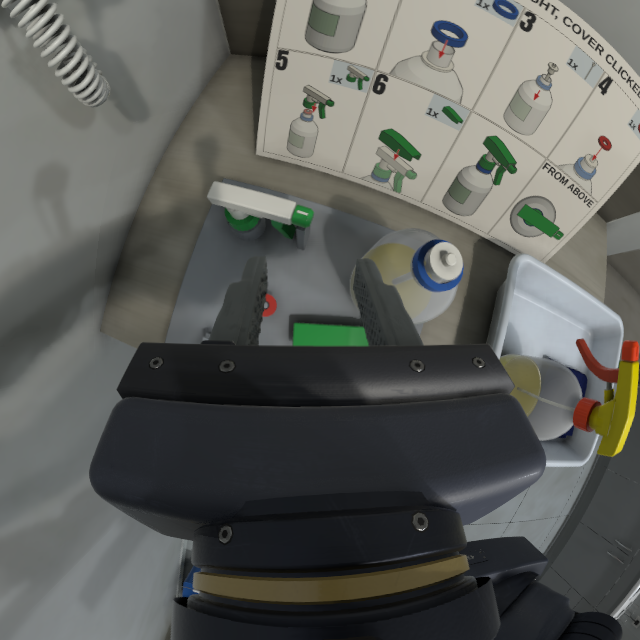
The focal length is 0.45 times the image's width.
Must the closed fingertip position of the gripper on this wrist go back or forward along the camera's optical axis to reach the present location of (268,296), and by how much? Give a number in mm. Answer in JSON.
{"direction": "forward", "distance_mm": 132}

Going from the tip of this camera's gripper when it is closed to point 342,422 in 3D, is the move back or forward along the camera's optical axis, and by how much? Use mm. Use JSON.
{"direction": "back", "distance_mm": 103}

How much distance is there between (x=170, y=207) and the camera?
1.012ft

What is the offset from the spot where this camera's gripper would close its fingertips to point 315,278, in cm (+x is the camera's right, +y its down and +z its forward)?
(0.0, -1.8, 15.0)

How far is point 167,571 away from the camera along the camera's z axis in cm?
79.9

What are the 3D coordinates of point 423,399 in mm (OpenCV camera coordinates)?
(26, 20, 67)

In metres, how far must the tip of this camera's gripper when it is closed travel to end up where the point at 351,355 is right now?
0.093

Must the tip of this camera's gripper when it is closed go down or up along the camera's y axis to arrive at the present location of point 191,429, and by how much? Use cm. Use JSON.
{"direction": "down", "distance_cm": 5.0}

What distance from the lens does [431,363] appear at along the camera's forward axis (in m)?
0.076

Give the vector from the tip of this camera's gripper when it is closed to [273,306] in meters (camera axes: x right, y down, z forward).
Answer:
(-0.043, 0.013, 0.132)

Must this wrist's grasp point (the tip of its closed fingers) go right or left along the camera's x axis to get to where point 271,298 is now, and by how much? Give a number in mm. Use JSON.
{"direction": "left", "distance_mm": 45}

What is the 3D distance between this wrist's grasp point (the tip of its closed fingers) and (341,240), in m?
0.166

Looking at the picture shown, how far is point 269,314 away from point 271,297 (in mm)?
18

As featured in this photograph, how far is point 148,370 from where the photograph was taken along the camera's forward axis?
67 millimetres

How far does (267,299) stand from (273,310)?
0.013 meters

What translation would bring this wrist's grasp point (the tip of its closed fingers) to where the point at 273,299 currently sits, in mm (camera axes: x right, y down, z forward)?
(-43, 6, 132)

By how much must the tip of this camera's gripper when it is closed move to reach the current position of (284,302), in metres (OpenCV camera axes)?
(-0.033, 0.008, 0.148)

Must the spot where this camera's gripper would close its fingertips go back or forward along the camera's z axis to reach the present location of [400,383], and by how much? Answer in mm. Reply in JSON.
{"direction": "back", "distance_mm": 92}

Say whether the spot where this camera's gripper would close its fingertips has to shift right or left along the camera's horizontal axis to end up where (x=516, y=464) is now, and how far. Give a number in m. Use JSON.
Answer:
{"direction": "right", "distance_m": 0.049}
